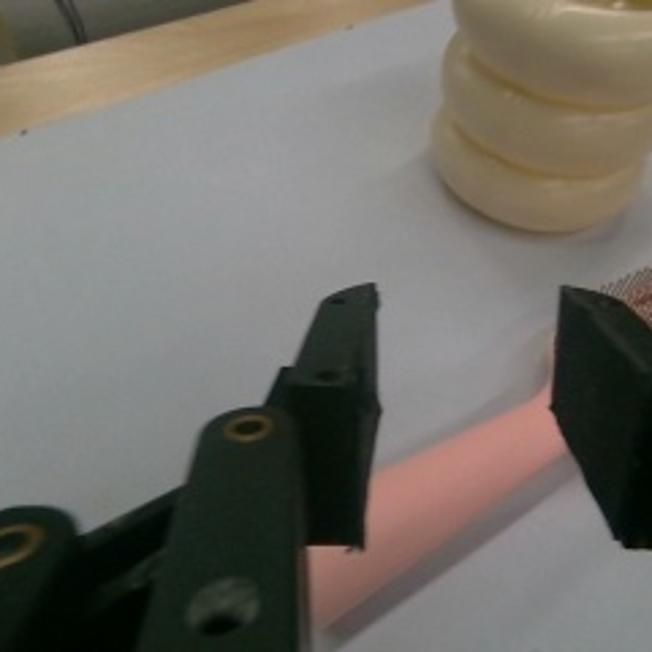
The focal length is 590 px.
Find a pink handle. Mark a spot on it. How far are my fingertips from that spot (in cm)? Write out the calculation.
Where the fingertips would meet: at (461, 359), depth ~ 11.2 cm
Pink handle: at (433, 493), depth ~ 17.7 cm
Forward = object depth - fingertip depth = 17.7 - 11.2 = 6.5 cm
Right of the fingertips ~ -0.2 cm
Down from the fingertips ~ 4.4 cm
Total distance = sqrt(forward**2 + right**2 + down**2) = sqrt(6.5**2 + (-0.2)**2 + 4.4**2) = 7.9 cm
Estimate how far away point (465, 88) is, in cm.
23.7
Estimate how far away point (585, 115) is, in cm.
22.2
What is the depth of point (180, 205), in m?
0.26
